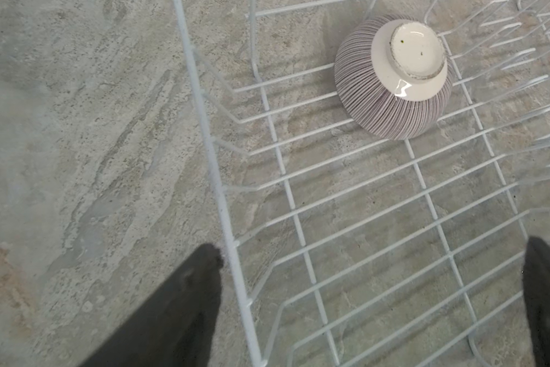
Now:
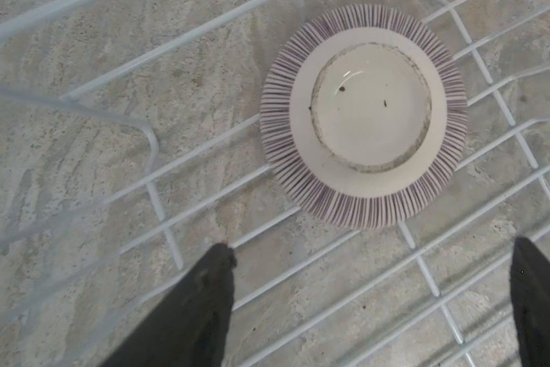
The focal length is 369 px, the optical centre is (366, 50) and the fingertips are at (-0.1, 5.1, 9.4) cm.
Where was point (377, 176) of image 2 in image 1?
[415, 85]
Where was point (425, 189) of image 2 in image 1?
[435, 101]
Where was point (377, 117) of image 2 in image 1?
[419, 56]
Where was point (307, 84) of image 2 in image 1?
[386, 33]
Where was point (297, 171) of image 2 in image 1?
[369, 81]
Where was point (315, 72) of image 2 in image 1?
[392, 28]
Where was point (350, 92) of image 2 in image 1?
[405, 44]
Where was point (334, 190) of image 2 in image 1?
[390, 93]
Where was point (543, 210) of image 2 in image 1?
[484, 155]
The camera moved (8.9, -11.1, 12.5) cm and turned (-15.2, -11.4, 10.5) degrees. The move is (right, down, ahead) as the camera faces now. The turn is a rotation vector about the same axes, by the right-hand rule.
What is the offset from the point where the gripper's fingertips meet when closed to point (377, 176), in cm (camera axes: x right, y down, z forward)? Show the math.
In image 1: (415, 85)
Lens distortion: small
With the camera's turn undone = (415, 85) rotated by (15.2, 11.4, -10.5) degrees = (491, -31)
Disparity in y = -31 - 176 = -207 px
Pixels from centre = -31 - 50 = -81 px
Depth = (focal length · move down - pixels from centre · move ahead) / disparity = (369 · (-11.1) - (-81) · 12.5) / (-207) = (-4095.9 - (-1012.5)) / (-207) = -3083.4 / (-207) = 14.9 cm
Right of the camera ≈ 0.5 cm
Down from the camera ≈ 4.7 cm
Offset = (right, down, depth) - fingertips = (0.5, 4.7, 14.9) - (-0.1, 5.1, 9.4) = (0.6, -0.4, 5.5) cm
Would closing now pinch that exact spot? no
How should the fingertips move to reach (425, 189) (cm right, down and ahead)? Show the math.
In image 1: (435, 101)
Lens distortion: small
With the camera's turn undone = (435, 101) rotated by (15.2, 11.4, -10.5) degrees = (515, -19)
Disparity in y = -19 - 189 = -208 px
Pixels from centre = -19 - 50 = -69 px
Depth = (focal length · move down - pixels from centre · move ahead) / disparity = (369 · (-11.1) - (-69) · 12.5) / (-208) = (-4095.9 - (-862.5)) / (-208) = -3233.4 / (-208) = 15.5 cm
Right of the camera ≈ 2.5 cm
Down from the camera ≈ 5.5 cm
Offset = (right, down, depth) - fingertips = (2.5, 5.5, 15.5) - (-0.1, 5.1, 9.4) = (2.6, 0.4, 6.1) cm
Would closing now pinch that exact spot? no
